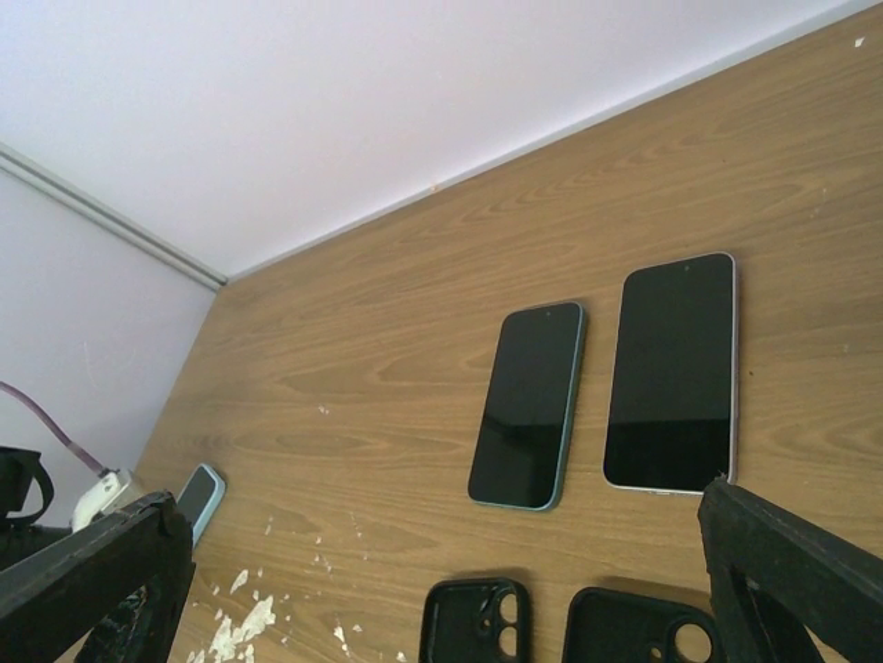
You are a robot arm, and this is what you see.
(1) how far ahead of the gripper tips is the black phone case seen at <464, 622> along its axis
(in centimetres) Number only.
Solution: 14.5
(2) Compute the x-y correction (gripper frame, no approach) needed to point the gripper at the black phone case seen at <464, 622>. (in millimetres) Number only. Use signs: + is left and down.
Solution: (-12, 232)
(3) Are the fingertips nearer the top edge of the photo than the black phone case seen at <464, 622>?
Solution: yes
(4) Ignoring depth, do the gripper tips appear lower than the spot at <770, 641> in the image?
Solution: no
